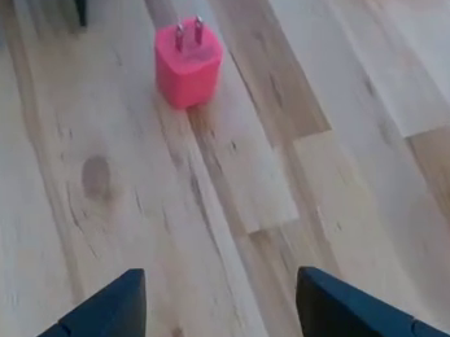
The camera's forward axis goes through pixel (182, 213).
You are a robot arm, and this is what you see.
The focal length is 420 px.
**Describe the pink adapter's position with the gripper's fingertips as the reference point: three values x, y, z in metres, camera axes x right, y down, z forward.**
(-0.011, -0.113, 0.132)

